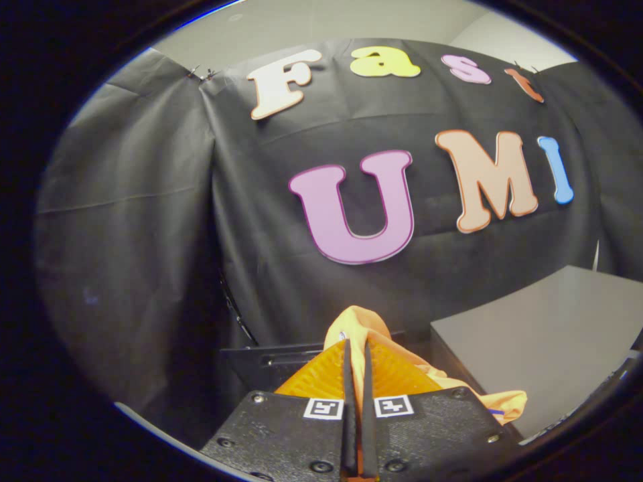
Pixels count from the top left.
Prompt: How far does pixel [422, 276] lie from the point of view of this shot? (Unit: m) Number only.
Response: 0.536

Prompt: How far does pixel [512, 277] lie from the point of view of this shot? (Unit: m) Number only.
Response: 0.469

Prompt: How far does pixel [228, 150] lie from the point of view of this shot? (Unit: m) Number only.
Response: 0.579

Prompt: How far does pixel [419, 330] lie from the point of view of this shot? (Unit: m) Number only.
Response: 0.563

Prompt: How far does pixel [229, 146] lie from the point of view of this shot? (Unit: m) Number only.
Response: 0.576

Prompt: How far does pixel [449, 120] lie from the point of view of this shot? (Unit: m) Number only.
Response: 0.443

